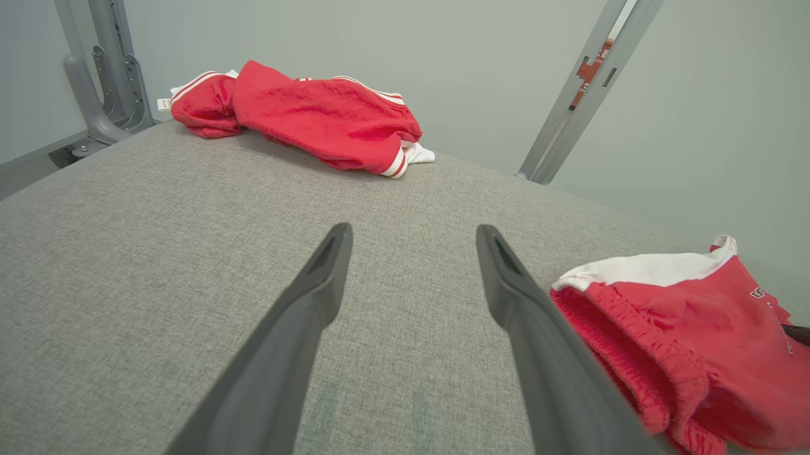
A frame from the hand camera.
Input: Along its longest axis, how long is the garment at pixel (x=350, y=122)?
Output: Looks like 220 mm.
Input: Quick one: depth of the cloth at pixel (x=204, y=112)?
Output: Roughly 304 mm from the viewpoint.
